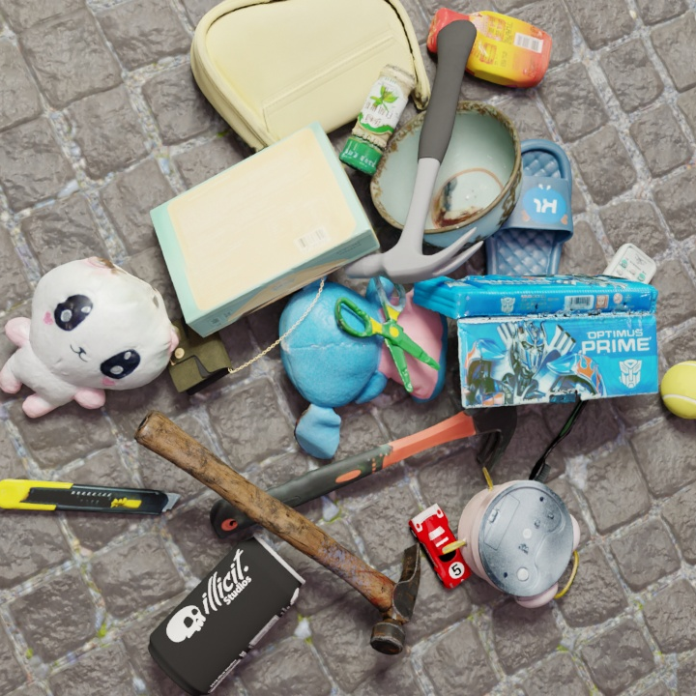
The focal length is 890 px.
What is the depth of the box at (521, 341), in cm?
90.1
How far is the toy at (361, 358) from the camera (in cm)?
91.0
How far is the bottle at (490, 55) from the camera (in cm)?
98.5
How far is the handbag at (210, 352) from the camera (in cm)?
86.3
